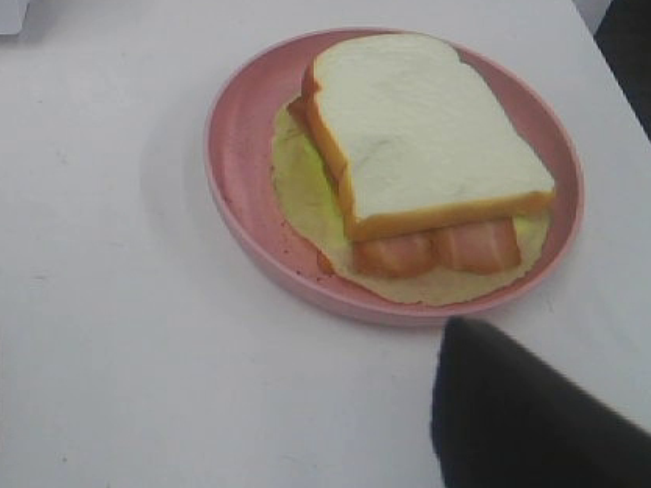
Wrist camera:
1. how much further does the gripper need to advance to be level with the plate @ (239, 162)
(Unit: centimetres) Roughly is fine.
I'd say 32 cm.
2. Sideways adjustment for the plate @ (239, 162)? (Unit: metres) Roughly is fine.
Around 0.02 m right.
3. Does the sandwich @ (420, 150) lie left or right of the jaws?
I'd say right.
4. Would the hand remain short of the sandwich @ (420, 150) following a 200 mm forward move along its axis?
yes
